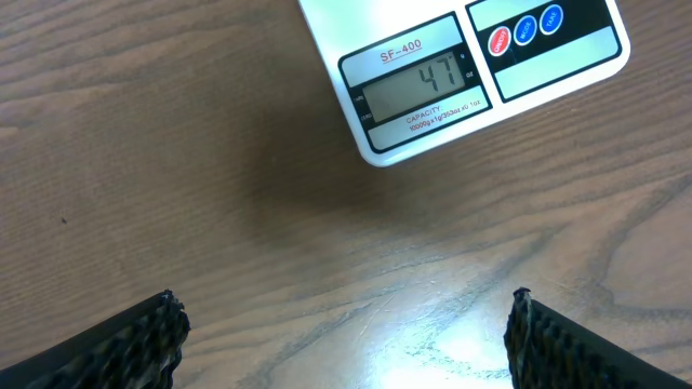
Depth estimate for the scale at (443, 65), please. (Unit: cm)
Approximately 18.4 cm.

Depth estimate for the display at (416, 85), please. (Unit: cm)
Approximately 18.5 cm.

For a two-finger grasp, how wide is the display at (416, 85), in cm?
About 2.1 cm, judging by the image.

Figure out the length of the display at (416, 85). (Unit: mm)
It measures roughly 51 mm.

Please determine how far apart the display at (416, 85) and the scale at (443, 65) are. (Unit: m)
approx 0.018 m

